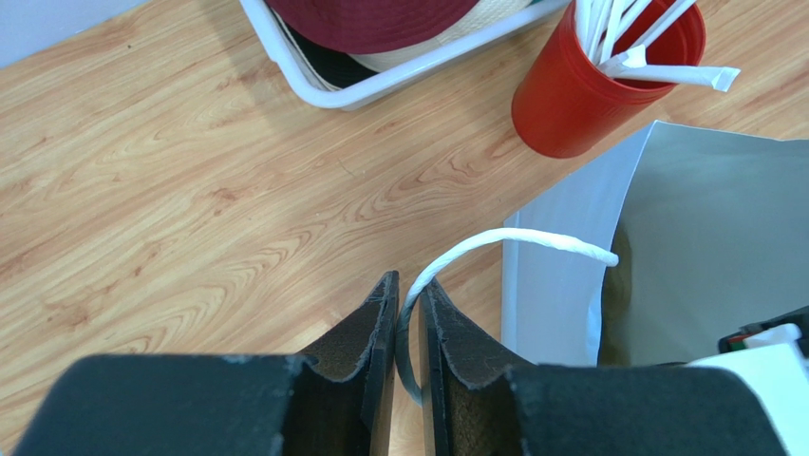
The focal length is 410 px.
> How far should I advance the hand so its fingertips are level with the maroon hat in millimetres? Roughly is fine. Leave out the unit.
259
> Along the approach axis, how far is the cup ahead of the jaws in millimetres? Roughly is fine. Leave out the unit.
224
> What's the lateral misalignment of the maroon hat relative to the jaws in millimetres? Roughly is fine. Leave out the unit. Count right as positive.
-49
